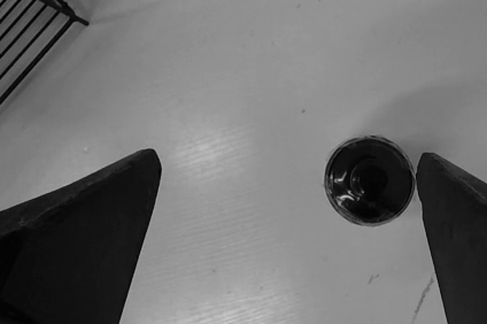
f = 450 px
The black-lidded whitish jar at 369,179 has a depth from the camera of 0.282 m.
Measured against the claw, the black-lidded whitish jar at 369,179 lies right.
